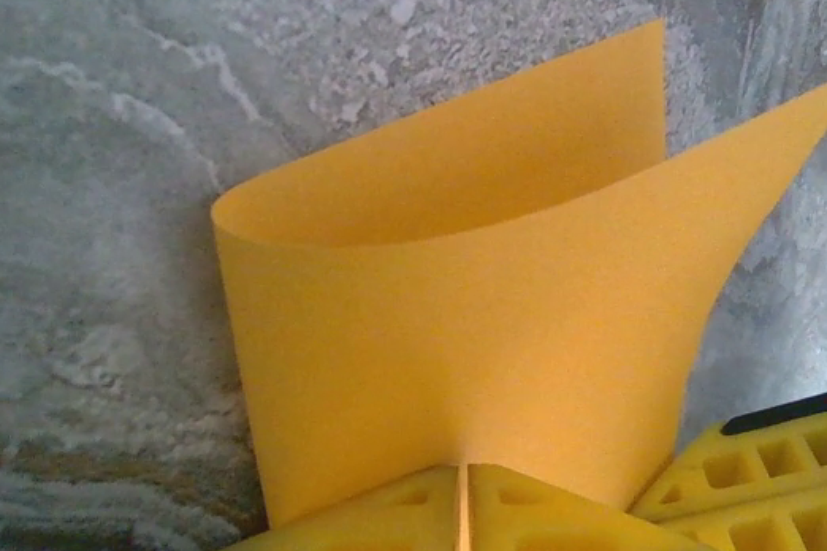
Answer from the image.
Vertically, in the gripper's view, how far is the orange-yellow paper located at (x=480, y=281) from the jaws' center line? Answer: 3.3 cm up
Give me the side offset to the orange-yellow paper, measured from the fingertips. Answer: 0.3 cm to the right
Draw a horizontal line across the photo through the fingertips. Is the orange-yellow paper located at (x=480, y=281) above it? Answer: yes
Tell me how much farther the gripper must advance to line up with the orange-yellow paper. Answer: approximately 0.7 cm
